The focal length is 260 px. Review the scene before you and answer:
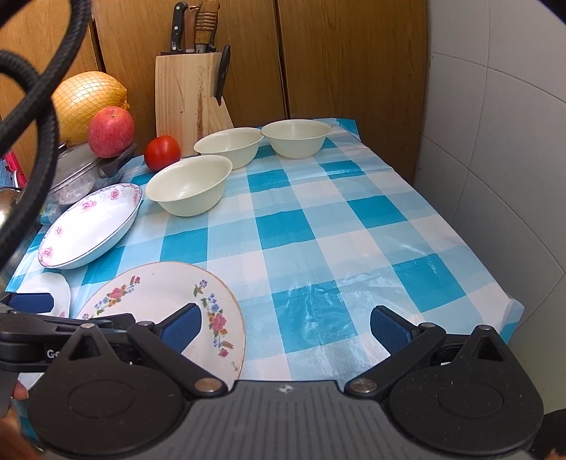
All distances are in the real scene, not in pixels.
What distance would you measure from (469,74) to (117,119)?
68.9 cm

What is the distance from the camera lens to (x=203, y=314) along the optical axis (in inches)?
8.00

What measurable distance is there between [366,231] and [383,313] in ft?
0.558

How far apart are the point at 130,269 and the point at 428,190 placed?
756mm

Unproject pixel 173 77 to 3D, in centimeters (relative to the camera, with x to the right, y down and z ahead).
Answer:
(-20.1, -30.5, 37.5)

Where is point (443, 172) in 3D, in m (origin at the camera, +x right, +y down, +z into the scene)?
(0.421, -0.197, 0.595)

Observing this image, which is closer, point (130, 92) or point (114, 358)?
point (114, 358)

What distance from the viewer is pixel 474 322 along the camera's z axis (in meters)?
0.177

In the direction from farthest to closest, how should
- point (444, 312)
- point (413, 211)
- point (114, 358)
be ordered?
point (413, 211), point (444, 312), point (114, 358)

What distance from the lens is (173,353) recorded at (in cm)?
6.8

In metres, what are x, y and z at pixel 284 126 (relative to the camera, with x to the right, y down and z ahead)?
(-0.001, -0.220, 0.448)

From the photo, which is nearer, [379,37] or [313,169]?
[313,169]

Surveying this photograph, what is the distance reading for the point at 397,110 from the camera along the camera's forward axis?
57.5 centimetres

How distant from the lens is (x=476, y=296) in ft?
0.643

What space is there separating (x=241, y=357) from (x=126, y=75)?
0.585m

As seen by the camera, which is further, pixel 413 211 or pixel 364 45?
pixel 364 45

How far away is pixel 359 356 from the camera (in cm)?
17.5

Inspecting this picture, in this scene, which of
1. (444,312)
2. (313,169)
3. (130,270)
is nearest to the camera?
(444,312)

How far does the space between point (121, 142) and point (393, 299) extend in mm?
424

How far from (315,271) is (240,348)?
0.102 metres

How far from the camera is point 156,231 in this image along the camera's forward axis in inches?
12.16

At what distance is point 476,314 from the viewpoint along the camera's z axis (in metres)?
0.183

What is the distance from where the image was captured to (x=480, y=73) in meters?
0.343
